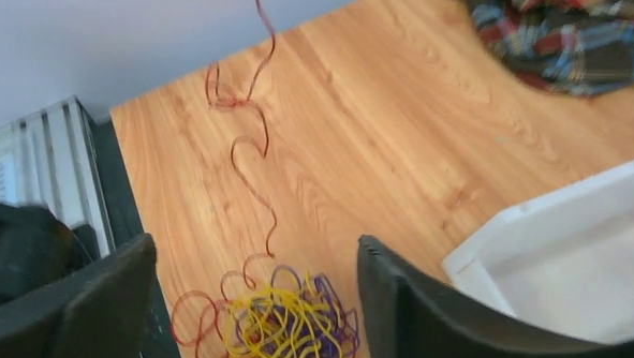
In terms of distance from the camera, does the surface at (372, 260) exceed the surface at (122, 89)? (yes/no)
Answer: No.
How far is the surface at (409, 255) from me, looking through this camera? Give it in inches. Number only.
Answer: 16.1
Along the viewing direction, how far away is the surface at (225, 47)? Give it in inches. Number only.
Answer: 24.9
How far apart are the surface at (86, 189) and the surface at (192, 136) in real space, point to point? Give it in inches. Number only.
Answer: 5.2
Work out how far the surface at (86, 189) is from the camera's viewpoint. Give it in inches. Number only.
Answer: 19.6
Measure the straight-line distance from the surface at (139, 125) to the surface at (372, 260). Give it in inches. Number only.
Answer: 19.2
